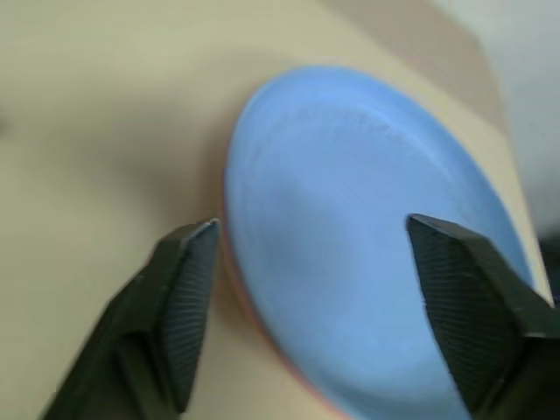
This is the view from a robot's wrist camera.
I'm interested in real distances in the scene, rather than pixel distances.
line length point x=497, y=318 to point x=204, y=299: 2.4 in.
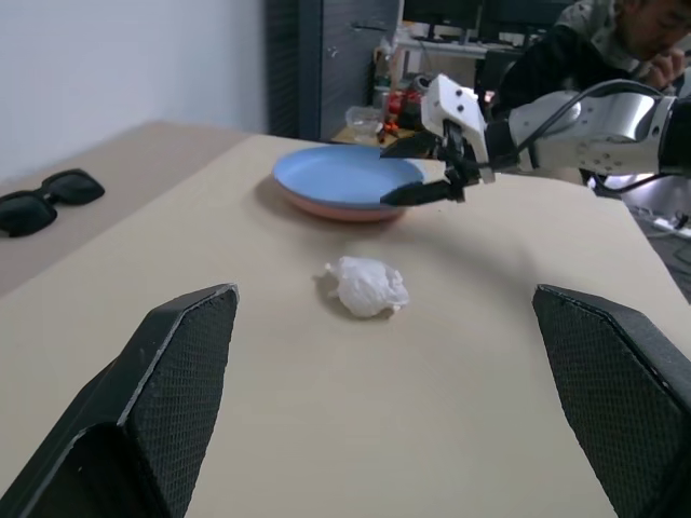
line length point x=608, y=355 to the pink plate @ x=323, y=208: 16.2 in.
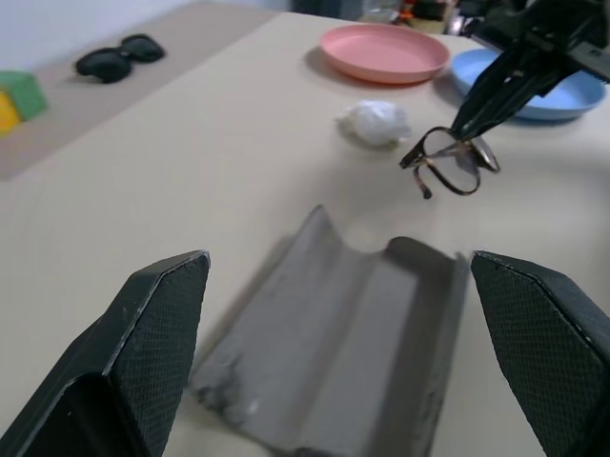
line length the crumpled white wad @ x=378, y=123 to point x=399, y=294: 7.5 in.
